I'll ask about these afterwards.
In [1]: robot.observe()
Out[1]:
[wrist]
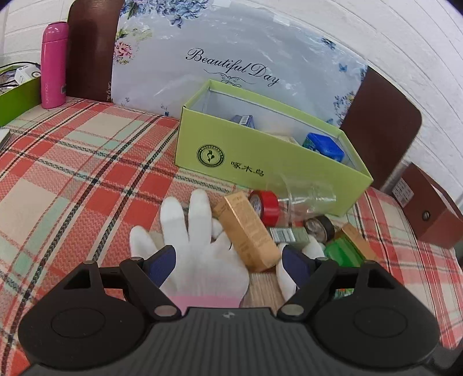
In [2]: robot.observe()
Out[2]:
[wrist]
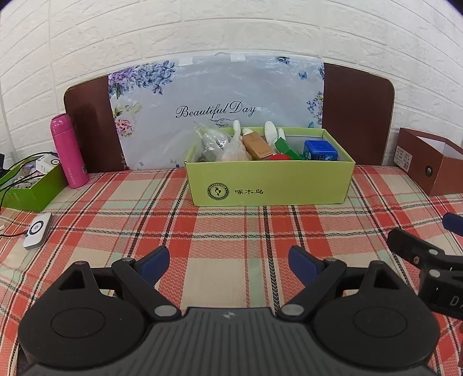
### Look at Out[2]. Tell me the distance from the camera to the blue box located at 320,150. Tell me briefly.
36.6 centimeters, roughly.

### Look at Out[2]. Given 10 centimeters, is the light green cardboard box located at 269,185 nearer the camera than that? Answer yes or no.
No.

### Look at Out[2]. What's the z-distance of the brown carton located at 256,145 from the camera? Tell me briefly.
Approximately 37.8 centimeters.

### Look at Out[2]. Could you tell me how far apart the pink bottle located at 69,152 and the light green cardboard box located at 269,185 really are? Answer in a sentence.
I'd say 47.8 centimeters.

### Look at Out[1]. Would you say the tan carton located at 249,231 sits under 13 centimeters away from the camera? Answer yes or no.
No.

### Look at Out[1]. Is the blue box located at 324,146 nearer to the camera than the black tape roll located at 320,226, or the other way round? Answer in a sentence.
The black tape roll is closest.

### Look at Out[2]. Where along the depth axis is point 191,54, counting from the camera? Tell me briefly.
Somewhere near 38.4 centimeters.

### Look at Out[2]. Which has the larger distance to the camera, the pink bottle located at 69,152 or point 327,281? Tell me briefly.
The pink bottle located at 69,152.

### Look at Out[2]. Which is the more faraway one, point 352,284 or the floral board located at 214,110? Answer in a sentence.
The floral board located at 214,110, it's more distant.

